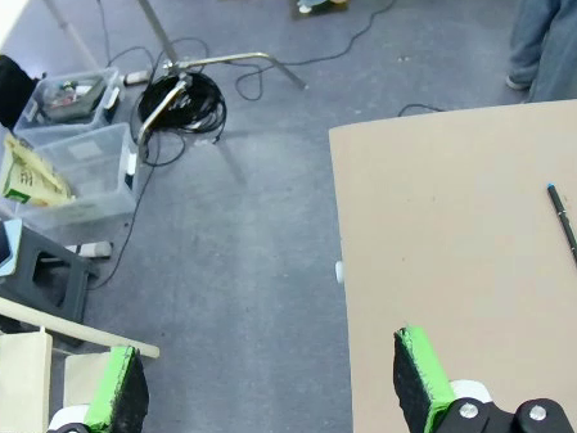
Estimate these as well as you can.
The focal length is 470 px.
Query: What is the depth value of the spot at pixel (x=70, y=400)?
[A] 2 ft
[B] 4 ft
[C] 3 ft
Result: B
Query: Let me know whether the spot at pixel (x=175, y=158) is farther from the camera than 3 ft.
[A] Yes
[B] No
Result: A
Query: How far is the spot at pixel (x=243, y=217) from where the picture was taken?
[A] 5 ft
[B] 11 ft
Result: A
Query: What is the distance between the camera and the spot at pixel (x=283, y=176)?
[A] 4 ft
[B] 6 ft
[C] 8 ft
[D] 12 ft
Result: B
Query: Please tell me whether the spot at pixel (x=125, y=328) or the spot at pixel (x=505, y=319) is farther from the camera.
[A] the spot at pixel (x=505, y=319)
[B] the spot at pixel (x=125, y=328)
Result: B
